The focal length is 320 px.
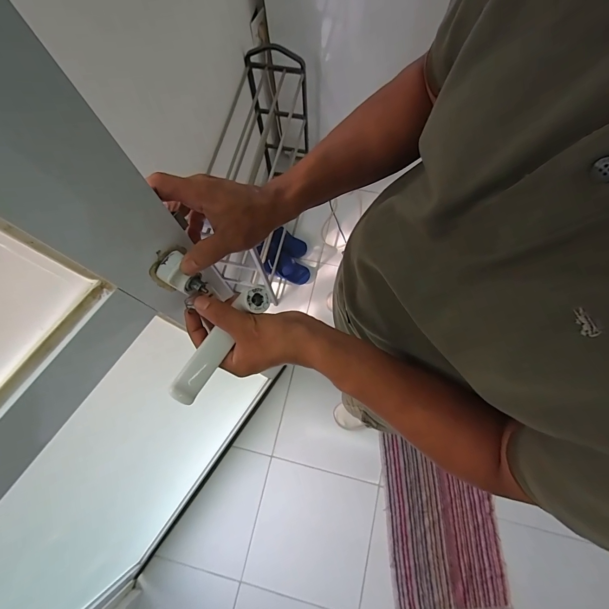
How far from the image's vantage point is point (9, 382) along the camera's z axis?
243mm

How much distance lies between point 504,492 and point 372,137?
36.1 cm

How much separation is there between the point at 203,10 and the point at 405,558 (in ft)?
6.486

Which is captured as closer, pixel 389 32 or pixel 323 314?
pixel 323 314

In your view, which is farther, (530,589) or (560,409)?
(530,589)

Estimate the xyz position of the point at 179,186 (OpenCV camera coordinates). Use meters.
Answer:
(-0.108, -0.102, 0.282)

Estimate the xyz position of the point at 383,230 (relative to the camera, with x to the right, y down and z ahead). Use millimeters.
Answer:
(77, -72, 320)

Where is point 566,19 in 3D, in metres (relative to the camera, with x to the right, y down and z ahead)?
(0.131, -0.142, 0.162)

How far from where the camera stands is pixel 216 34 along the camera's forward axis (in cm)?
121.5

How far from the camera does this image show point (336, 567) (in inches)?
43.87

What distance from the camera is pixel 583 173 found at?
157 mm

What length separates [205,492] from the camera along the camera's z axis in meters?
1.176

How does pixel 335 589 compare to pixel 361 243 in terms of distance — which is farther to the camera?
pixel 335 589

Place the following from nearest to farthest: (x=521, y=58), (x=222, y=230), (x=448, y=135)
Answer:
(x=521, y=58), (x=448, y=135), (x=222, y=230)

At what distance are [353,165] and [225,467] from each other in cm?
119.1

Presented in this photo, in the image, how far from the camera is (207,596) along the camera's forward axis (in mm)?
1091

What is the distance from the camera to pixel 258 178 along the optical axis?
141.7cm

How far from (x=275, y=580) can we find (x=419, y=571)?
1.596 feet

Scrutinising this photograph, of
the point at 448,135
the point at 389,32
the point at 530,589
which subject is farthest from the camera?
the point at 389,32

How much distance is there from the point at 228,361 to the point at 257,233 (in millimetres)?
129

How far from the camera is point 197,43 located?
121.5 cm

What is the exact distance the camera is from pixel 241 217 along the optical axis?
0.967 ft

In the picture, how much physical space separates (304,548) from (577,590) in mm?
883
